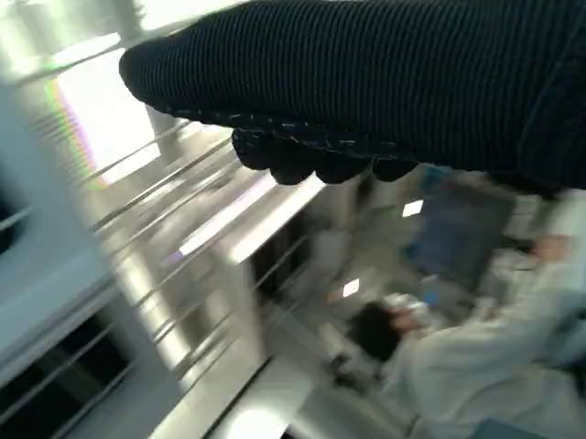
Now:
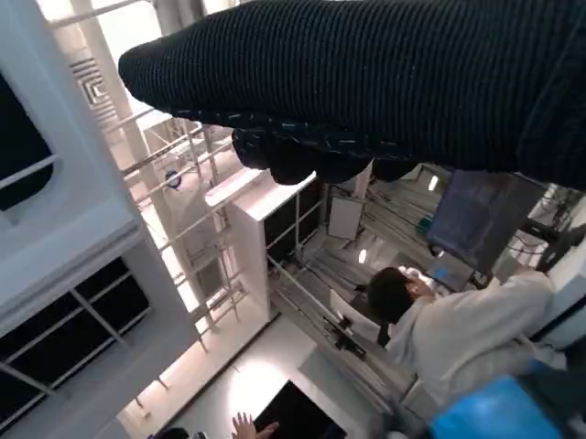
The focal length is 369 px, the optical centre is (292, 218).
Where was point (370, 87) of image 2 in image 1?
on the gripper
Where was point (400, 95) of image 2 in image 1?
on the gripper
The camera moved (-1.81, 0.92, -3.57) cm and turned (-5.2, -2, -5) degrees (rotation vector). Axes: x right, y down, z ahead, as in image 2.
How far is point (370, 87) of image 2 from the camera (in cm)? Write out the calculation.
In image 1: it moves with the camera, so can't triangulate
Depth by eye ≈ 6.6 cm
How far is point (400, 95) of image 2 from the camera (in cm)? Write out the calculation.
In image 1: it moves with the camera, so can't triangulate
Depth by eye ≈ 6.5 cm
